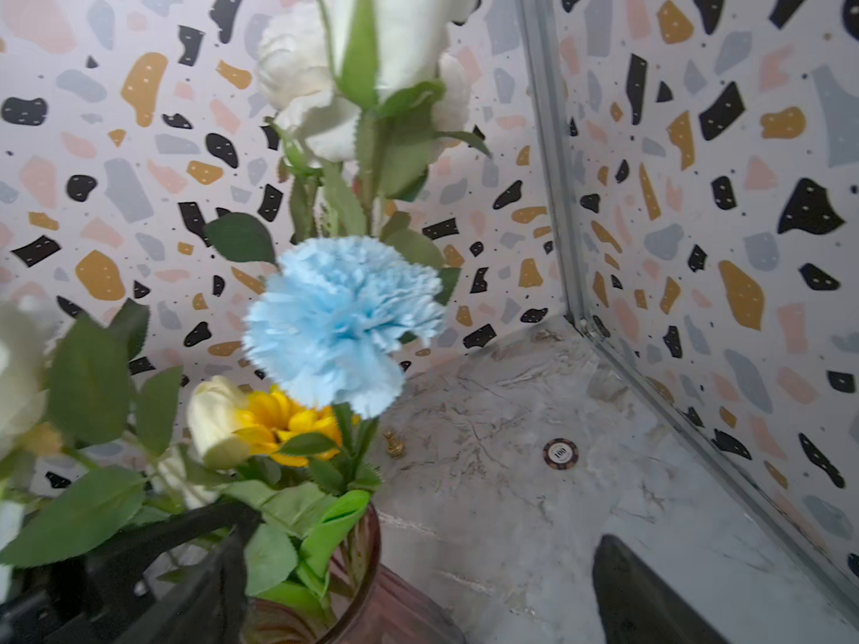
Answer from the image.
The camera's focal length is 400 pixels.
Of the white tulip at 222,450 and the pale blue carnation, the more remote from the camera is the white tulip.
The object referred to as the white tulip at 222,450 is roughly 0.043 m long.
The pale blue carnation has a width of 0.053 m.
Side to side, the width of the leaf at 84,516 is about 0.025 m.
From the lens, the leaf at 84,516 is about 0.172 m away.
